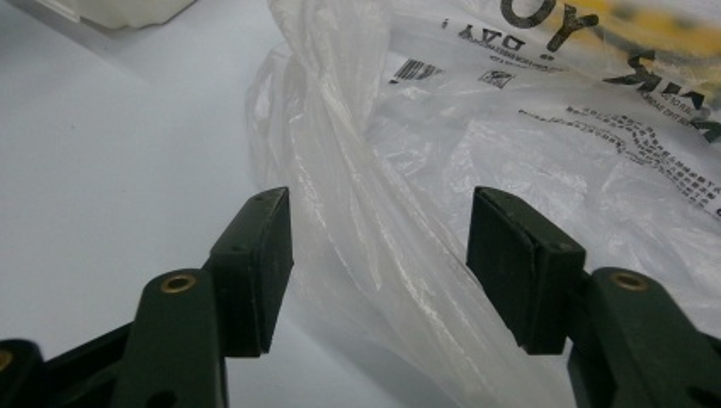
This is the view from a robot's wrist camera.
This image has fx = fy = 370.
Q1. Now determine: pixel (672, 135) or pixel (138, 39), which is farther from the camera?
A1. Pixel (138, 39)

Q2. Tell me the distance from the viewpoint to pixel (522, 334).
A2. 8.0 cm

Q3. Quick one: depth of pixel (107, 347)?
A3. 6.4 cm

Q4. How long would a straight line from pixel (252, 352) to pixel (84, 349) be?
A4. 2.8 cm

Q5. Distance of pixel (84, 349) from the lens?
A5. 6.2 cm

